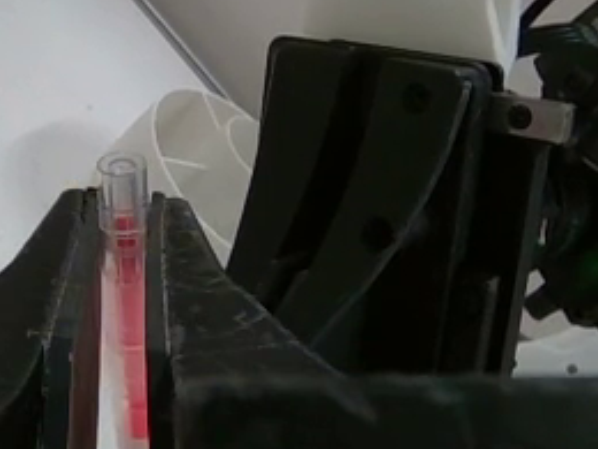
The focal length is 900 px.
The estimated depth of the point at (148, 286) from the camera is 10 centimetres.
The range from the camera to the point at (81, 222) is 12 centimetres.
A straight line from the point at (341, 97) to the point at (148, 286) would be 13 centimetres long.
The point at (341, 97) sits 22 centimetres from the camera.
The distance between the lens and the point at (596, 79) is 27 centimetres.
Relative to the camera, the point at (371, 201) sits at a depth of 21 centimetres.
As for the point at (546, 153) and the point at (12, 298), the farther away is the point at (546, 153).
